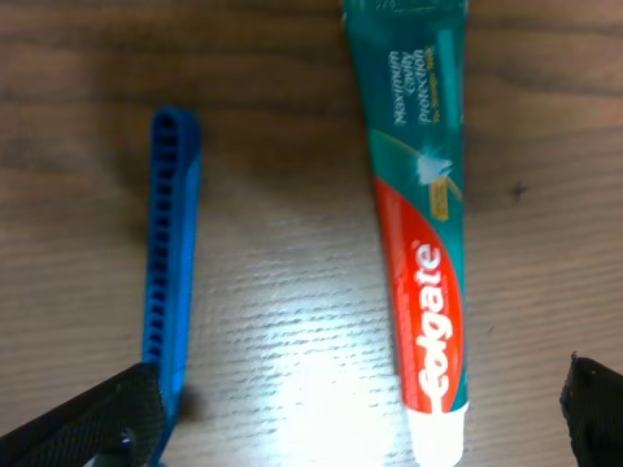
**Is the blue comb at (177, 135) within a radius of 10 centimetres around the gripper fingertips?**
Yes.

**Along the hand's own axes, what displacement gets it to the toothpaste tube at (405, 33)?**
Right: 1.4 centimetres / up: 7.1 centimetres / forward: 5.2 centimetres.

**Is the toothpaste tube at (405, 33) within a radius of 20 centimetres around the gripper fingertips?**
Yes.

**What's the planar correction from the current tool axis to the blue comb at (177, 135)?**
Left: 4.5 centimetres / up: 4.7 centimetres.

